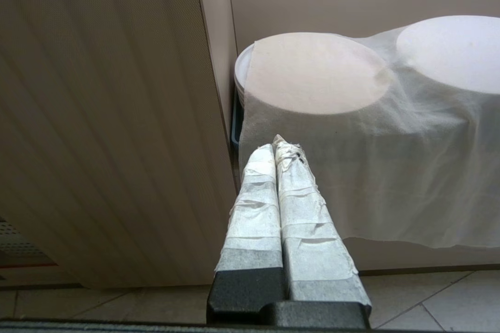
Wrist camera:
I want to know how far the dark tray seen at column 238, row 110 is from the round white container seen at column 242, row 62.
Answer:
9.2cm
